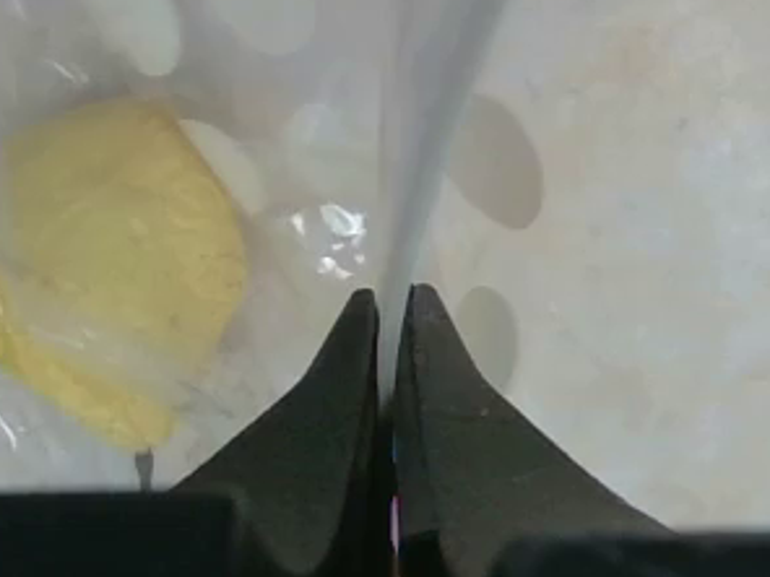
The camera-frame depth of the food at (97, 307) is 0.294 m.
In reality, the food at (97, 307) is 0.070 m wide.
